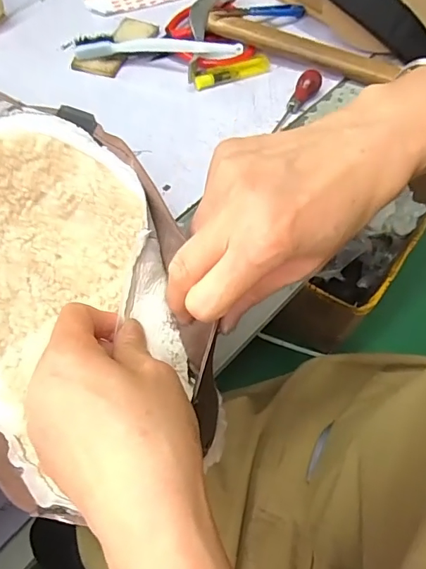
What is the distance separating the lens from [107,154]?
0.924 feet

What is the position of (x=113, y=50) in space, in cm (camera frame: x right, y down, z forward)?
(-10.0, -23.2, 46.1)

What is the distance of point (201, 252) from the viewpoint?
220 millimetres

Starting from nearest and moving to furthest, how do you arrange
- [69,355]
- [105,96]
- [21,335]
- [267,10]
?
[69,355] → [21,335] → [105,96] → [267,10]

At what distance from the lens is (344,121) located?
228 mm

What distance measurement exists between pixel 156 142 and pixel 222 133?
0.06 metres

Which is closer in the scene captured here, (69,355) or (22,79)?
(69,355)

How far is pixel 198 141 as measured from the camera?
43.1 cm

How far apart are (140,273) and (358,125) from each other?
0.13 metres

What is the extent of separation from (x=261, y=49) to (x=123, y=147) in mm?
280

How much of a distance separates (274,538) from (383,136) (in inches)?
13.23

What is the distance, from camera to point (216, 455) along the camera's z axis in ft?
0.95

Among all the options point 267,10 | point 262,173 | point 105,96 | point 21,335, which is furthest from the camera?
point 267,10

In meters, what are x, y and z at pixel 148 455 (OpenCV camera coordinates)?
(-0.025, 0.065, 0.169)

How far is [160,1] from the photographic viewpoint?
0.54m

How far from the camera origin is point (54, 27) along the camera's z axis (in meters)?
0.51

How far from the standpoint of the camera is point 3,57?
0.47m

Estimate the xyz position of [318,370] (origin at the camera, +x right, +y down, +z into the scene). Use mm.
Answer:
(106, 89, 476)

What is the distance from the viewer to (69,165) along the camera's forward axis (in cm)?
29.5

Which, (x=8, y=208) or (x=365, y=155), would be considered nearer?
(x=365, y=155)

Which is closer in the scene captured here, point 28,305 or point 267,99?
point 28,305

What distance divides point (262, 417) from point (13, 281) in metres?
0.26

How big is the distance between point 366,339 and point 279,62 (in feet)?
3.61
